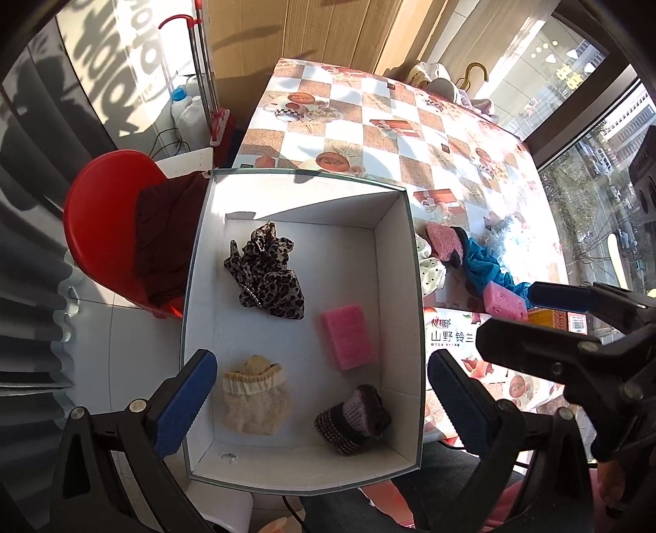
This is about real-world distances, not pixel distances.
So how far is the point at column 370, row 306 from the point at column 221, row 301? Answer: My estimate is 18 cm.
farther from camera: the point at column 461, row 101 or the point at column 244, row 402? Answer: The point at column 461, row 101 lies farther out.
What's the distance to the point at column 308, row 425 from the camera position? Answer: Roughly 25 cm.
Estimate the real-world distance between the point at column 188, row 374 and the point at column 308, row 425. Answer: Close to 22 cm.
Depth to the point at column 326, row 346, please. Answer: 28 cm from the camera.
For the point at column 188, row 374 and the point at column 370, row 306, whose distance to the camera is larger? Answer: The point at column 370, row 306, it's more distant.
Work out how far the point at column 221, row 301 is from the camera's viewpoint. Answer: Estimated at 27 cm.
